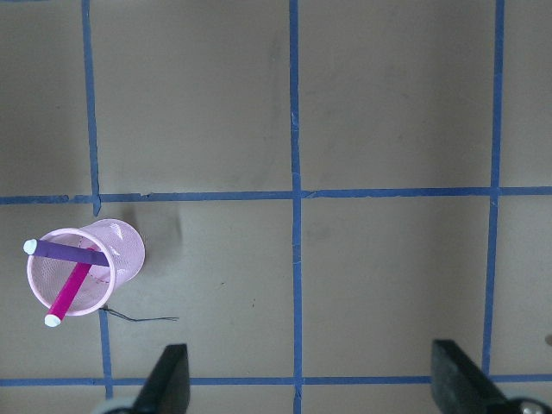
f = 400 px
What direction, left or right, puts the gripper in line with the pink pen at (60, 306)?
Left
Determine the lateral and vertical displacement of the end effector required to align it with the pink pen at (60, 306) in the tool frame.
22.4 centimetres left / 6.4 centimetres down
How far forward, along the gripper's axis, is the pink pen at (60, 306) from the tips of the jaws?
22.3 centimetres
